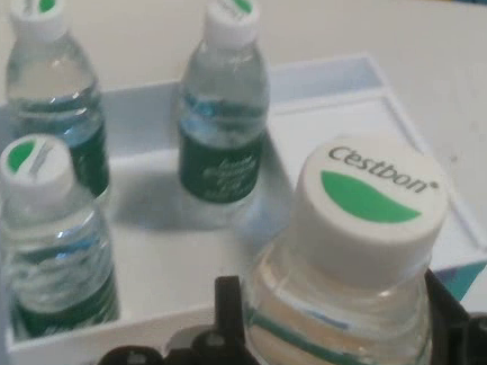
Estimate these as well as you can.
If a lidar swept both from the same distance, which of the cap seen at (233, 12) or the bottle seen at (57, 266) would it hit with fewer beams?
=> The cap
Which arrow key, right or left, moves a cursor on this image from the cap seen at (233, 12) toward the bottle seen at (57, 266)?
=> Left
If a tracker's offset is estimated x minus true x (rightward positive), and it put the estimate on the cap seen at (233, 12) when the truth was the bottle seen at (57, 266), is the offset positive or negative?
=> Positive
